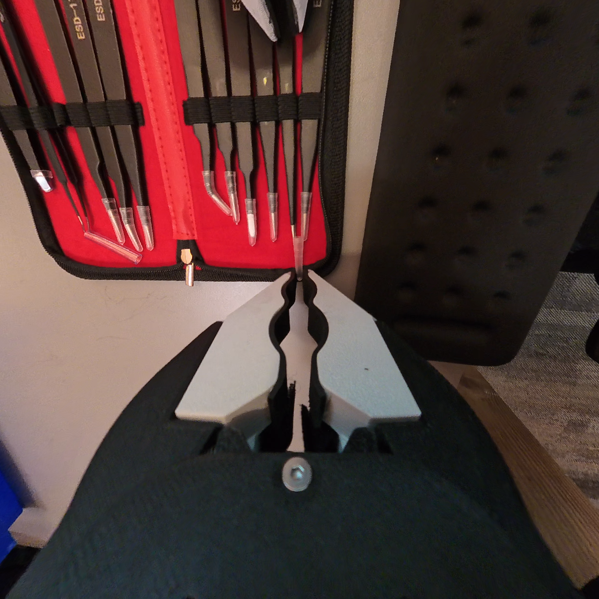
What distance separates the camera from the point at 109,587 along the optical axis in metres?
0.037

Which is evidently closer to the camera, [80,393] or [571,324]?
[80,393]

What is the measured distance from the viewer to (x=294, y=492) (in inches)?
1.87

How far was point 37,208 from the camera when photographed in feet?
0.492

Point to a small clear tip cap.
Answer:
(297, 256)

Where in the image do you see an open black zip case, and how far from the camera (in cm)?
(337,162), 13.1 cm

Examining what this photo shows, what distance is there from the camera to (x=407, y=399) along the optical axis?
0.220 feet

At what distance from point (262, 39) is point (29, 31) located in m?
0.114

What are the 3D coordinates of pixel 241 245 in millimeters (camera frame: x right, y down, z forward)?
(-35, -33, 152)

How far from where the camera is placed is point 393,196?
12.6 centimetres

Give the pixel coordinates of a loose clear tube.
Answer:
(113,246)

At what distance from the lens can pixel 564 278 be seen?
87.2 cm

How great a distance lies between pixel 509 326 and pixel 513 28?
0.132m

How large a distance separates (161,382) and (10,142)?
0.567ft

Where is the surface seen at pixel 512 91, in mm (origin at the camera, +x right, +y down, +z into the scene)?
(87, -85, 103)

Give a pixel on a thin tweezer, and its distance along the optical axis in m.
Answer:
(293, 162), 0.130 m

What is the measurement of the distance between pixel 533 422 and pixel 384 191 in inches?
61.00

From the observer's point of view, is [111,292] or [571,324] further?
[571,324]

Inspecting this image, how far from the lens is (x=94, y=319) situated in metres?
0.190

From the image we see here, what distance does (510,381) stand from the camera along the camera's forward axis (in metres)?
1.063

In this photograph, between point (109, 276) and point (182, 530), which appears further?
point (109, 276)
